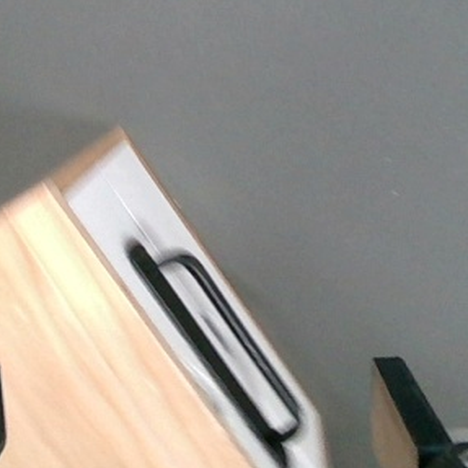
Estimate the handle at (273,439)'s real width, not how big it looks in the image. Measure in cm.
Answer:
3.6 cm
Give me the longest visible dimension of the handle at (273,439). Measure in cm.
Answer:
16.0 cm
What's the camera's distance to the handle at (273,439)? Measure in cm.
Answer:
45.6 cm
